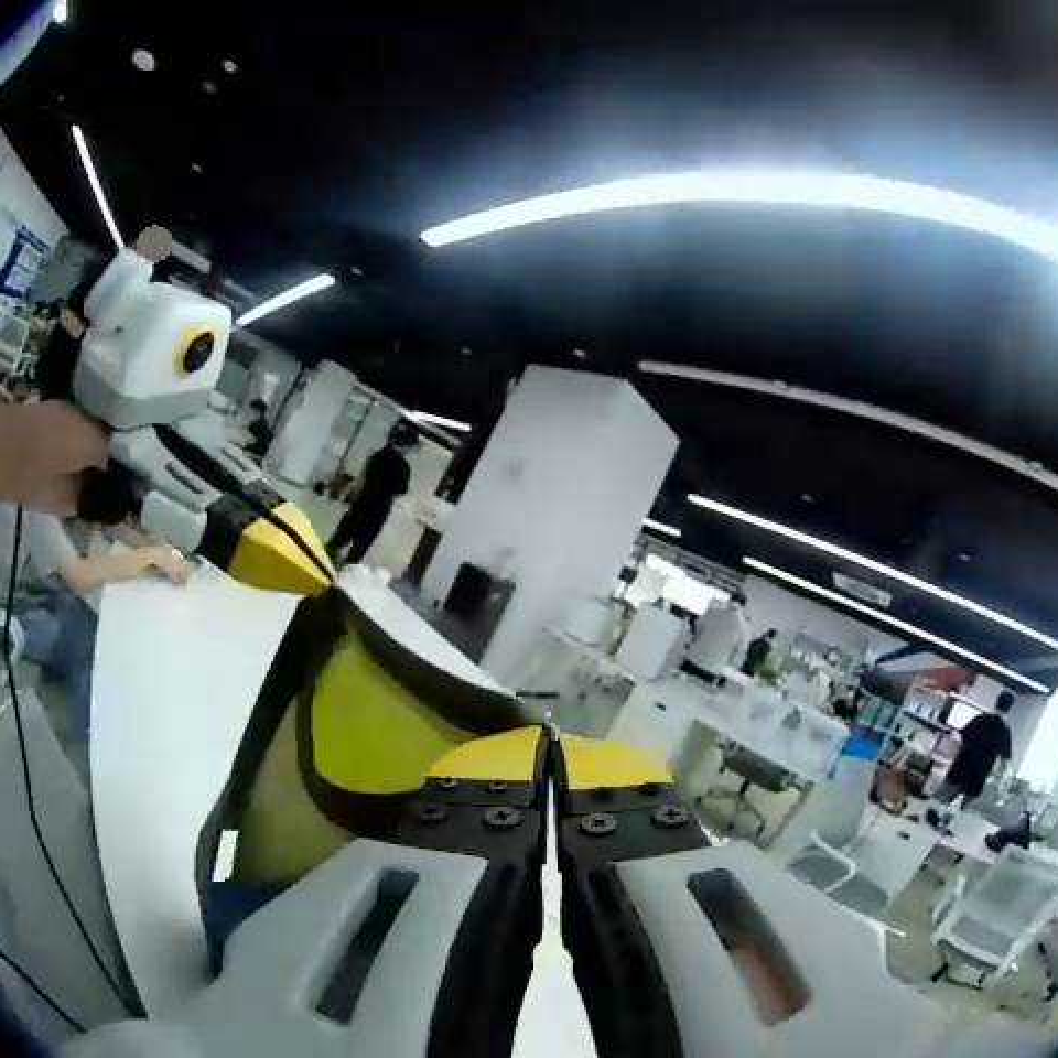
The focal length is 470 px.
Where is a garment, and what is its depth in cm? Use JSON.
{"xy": [724, 629], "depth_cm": 395.0}
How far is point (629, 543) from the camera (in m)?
3.884
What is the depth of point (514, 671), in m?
3.187
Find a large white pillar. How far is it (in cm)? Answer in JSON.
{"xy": [571, 468], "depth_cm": 334.1}
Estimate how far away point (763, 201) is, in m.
1.179
